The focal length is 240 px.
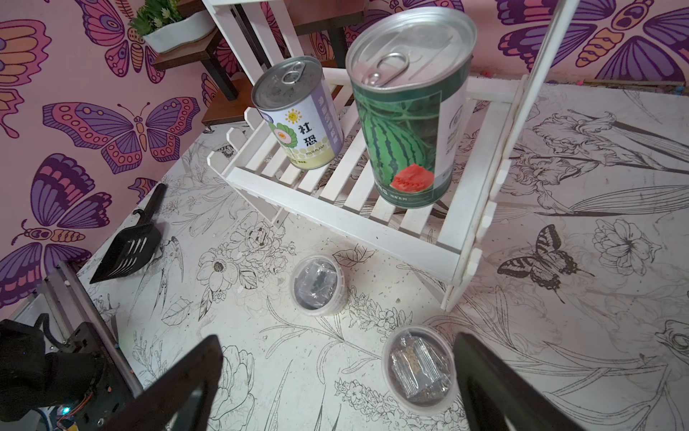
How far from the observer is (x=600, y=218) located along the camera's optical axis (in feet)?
0.967

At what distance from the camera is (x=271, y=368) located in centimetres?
32.4

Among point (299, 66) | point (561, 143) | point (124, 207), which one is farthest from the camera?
point (124, 207)

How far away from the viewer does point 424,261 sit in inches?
7.55

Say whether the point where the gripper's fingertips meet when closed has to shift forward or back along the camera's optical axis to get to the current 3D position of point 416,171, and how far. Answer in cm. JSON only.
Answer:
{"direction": "forward", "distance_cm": 8.6}

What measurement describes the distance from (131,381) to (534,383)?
1.768 feet

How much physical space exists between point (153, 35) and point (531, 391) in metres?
0.714

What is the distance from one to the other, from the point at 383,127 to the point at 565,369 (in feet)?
0.966

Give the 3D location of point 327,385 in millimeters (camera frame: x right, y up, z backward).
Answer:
(-14, -198, -296)

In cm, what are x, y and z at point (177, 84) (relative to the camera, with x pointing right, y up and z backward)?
(-42.0, 30.8, -63.1)

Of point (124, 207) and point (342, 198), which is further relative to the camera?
point (124, 207)

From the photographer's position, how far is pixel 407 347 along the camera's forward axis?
9.42 inches

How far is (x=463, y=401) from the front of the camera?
0.302 ft

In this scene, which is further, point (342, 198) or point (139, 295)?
point (139, 295)

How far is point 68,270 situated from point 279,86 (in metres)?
0.668

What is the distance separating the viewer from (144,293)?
1.470 ft

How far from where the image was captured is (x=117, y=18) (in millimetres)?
507

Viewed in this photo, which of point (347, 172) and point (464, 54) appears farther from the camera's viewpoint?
point (347, 172)

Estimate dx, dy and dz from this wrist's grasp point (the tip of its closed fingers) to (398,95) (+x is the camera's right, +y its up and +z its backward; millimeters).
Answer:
(33, 110, -39)

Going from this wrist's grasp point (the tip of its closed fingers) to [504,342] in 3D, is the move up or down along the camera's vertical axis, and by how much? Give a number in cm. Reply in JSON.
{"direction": "down", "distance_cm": 8.3}

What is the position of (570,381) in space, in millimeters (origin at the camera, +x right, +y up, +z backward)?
(229, -156, -239)

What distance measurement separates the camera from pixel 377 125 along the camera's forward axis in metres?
0.157

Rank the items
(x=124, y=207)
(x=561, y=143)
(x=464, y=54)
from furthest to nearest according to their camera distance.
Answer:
(x=124, y=207), (x=561, y=143), (x=464, y=54)

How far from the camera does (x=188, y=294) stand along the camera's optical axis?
419mm

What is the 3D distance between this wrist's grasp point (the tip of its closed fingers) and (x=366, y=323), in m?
0.239

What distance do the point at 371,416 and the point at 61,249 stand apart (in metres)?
0.738
